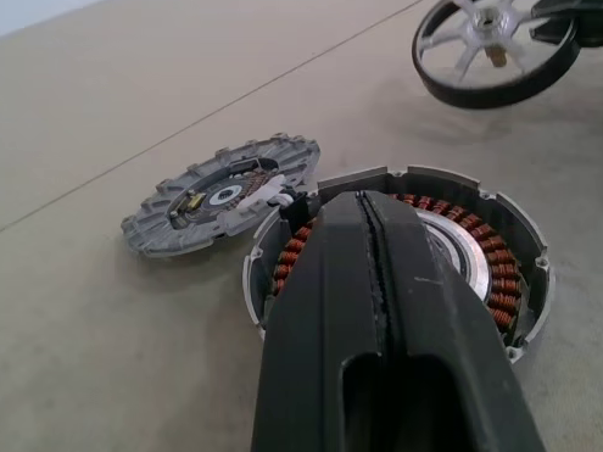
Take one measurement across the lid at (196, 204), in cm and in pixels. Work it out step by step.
Real span ≈ 8.3 cm
Endpoints: (125, 234), (320, 154)
Span in the image = sqrt((320 - 125)^2 + (234 - 154)^2) = 211 px
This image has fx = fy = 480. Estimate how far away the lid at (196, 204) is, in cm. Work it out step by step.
Depth = focal length * real span / span in the image = 480 * 8.3 / 211 = 18.9 cm
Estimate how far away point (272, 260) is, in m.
0.16
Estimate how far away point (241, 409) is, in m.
0.13
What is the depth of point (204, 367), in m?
0.14
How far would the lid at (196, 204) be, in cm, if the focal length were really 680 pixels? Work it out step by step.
Depth = focal length * real span / span in the image = 680 * 8.3 / 211 = 26.7 cm
